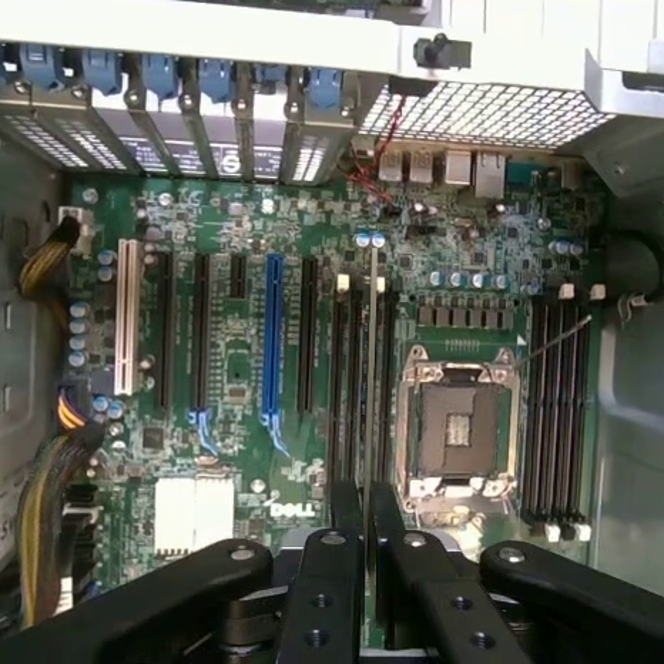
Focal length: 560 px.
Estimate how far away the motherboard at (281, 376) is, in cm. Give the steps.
Physical size: about 32.2 cm
Edge pixels: (64, 383), (595, 367)
Size in the image = sqrt((595 - 64)^2 + (383 - 367)^2) = 531 px
Distance from the camera = focal length * physical size / size in the image = 560 * 32.2 / 531 = 34.0 cm
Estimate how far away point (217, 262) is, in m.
0.326
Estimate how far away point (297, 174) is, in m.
0.301
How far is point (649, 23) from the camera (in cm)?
37.5
